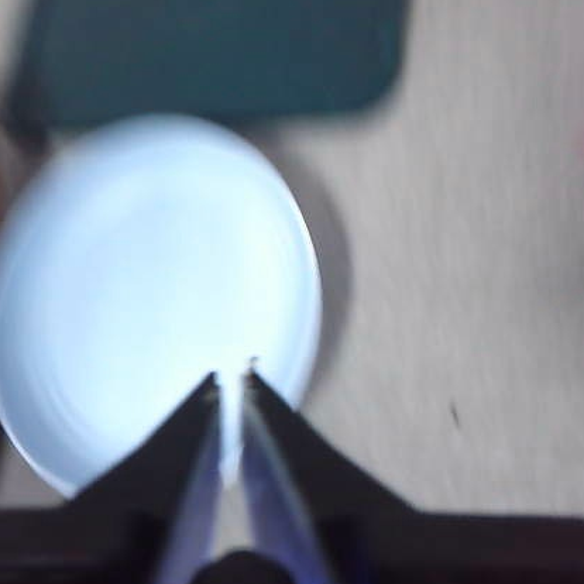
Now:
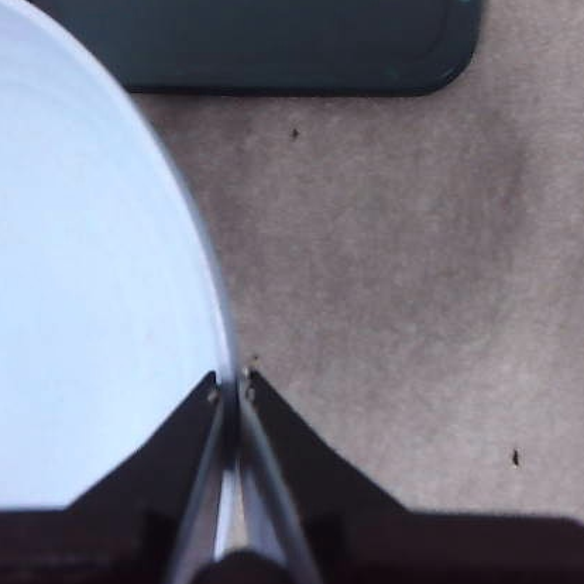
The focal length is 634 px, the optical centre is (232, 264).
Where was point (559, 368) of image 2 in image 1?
[485, 330]
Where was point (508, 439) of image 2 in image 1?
[445, 394]
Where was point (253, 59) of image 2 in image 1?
[214, 85]
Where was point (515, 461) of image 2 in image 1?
[453, 414]
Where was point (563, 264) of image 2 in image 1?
[483, 241]
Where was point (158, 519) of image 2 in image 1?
on the gripper
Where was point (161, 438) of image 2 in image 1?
on the gripper
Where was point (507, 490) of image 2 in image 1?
[447, 440]
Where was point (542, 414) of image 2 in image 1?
[473, 371]
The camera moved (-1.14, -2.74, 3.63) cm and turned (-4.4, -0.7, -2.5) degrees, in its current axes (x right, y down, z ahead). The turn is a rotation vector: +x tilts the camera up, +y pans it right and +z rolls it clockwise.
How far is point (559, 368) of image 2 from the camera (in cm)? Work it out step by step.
Match in image 1: (485, 330)
Lens distortion: small
Without the rotation = (485, 330) rotated by (4.4, 0.7, 2.5) degrees = (490, 292)
Parallax in y = 292 − 368 = -76 px
Pixels from centre = 292 − 264 = 28 px
Depth = (focal length × move down − pixels from centre × move ahead) ÷ parallax = (634 × (-2.74) − 28 × 3.63) ÷ (-76) = (-1737.16 − 101.64) ÷ (-76) = -1838.8 ÷ (-76) = 24.2 cm
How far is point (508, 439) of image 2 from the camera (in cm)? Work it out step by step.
Match in image 1: (445, 394)
Lens distortion: small
Without the rotation = (445, 394) rotated by (4.4, 0.7, 2.5) degrees = (446, 354)
Parallax in y = 354 − 439 = -85 px
Pixels from centre = 354 − 264 = 90 px
Depth = (focal length × move down − pixels from centre × move ahead) ÷ parallax = (634 × (-2.74) − 90 × 3.63) ÷ (-85) = (-1737.16 − 326.7) ÷ (-85) = -2063.86 ÷ (-85) = 24.3 cm
